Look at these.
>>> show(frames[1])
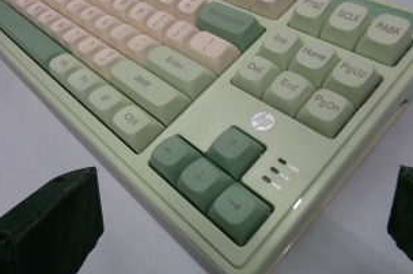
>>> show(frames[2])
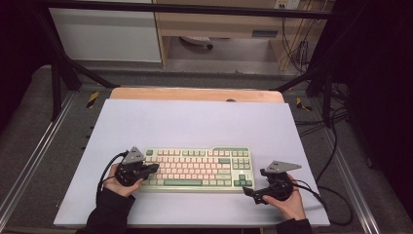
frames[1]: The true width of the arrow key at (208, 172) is 17 mm.
